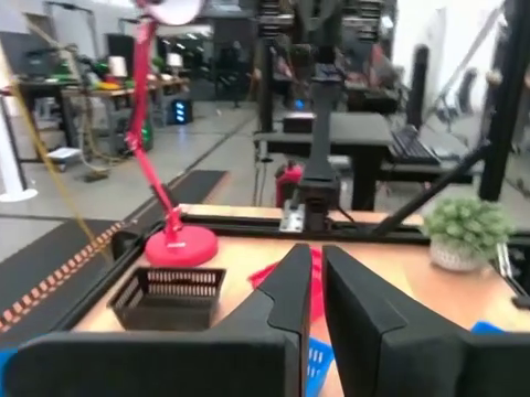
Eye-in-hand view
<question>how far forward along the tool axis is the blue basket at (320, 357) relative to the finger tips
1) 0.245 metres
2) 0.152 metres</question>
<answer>1)</answer>
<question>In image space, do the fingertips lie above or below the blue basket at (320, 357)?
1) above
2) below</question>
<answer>1)</answer>
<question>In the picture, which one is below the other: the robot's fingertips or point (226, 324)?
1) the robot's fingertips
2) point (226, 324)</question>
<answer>2)</answer>
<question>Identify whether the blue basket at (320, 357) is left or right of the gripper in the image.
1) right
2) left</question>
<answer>1)</answer>
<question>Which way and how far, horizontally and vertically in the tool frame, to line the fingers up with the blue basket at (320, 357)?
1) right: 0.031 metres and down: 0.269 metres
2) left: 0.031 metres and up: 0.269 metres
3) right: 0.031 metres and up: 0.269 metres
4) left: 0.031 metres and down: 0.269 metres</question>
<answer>1)</answer>
